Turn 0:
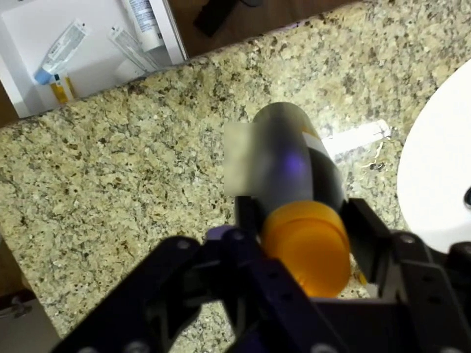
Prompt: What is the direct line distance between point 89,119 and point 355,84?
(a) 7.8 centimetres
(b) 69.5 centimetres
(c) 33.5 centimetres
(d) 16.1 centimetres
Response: (c) 33.5 centimetres

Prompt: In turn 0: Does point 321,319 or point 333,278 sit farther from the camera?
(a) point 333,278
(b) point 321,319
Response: (a) point 333,278

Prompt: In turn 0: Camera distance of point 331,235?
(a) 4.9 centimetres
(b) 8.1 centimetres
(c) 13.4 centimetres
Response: (c) 13.4 centimetres

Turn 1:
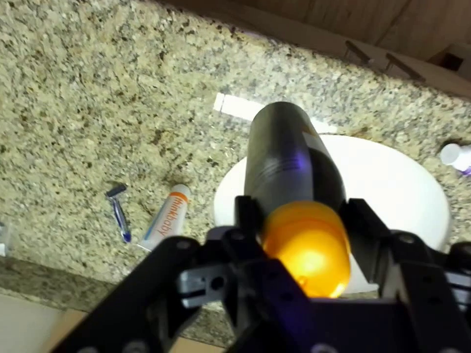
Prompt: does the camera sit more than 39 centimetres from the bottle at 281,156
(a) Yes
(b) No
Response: (b) No

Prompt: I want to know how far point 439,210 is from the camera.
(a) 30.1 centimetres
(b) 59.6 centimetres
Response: (b) 59.6 centimetres

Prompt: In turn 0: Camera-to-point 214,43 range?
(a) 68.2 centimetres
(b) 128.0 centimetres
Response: (b) 128.0 centimetres

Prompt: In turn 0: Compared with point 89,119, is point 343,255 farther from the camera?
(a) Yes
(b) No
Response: (b) No

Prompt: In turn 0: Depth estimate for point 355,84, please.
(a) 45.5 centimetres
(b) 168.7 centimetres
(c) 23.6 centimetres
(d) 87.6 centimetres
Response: (a) 45.5 centimetres

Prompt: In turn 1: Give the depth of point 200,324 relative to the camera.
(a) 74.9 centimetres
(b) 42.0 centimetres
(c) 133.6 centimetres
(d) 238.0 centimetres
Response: (a) 74.9 centimetres

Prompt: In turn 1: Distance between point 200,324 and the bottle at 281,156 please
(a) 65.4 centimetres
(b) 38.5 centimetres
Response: (a) 65.4 centimetres

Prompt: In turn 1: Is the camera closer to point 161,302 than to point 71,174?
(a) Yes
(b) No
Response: (a) Yes

